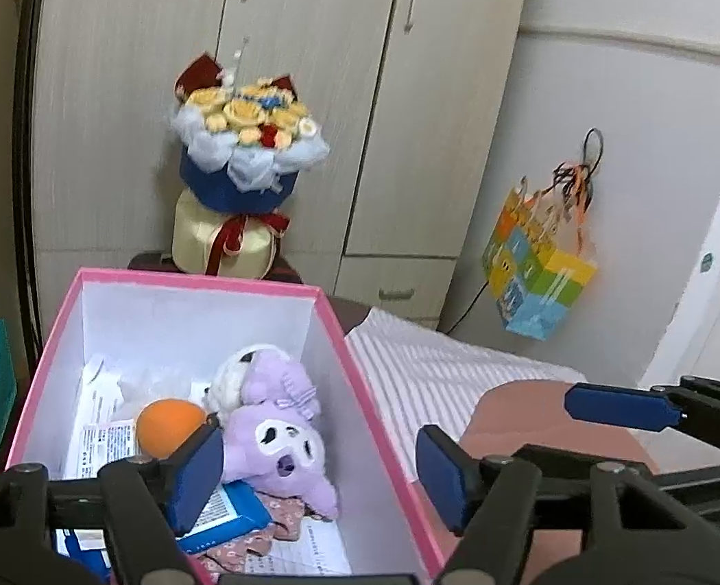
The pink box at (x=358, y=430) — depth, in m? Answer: About 0.330 m from the camera.
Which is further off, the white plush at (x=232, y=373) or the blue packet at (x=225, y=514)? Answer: The white plush is further.
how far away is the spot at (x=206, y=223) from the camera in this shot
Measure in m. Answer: Close to 0.862 m.
